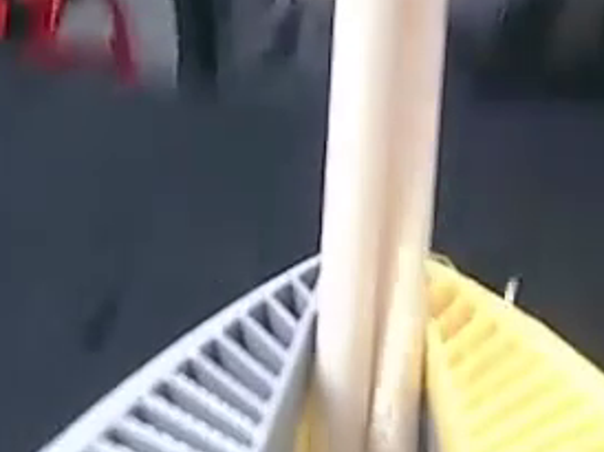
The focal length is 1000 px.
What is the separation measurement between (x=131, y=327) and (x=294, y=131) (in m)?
0.146

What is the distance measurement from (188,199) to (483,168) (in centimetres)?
14.9

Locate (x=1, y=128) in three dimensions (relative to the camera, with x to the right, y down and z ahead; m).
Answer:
(-0.164, -0.054, 0.570)

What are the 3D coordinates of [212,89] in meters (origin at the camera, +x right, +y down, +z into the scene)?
(-0.051, -0.078, 0.576)

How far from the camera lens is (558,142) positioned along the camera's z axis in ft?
1.681

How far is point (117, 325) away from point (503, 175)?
0.197 metres

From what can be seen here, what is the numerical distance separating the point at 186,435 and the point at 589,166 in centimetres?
43.4

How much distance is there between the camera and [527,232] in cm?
46.9

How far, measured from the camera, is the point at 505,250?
0.462m

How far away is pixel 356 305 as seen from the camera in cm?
11.1

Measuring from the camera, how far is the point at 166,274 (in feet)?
1.555

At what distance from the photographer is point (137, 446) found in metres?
0.094

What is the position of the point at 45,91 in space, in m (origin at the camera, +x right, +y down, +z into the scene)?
(-0.147, -0.078, 0.592)

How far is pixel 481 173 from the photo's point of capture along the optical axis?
0.501m

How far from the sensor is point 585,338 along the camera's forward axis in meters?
0.421

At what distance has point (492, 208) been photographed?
48.3 centimetres

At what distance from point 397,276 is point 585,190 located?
395 millimetres
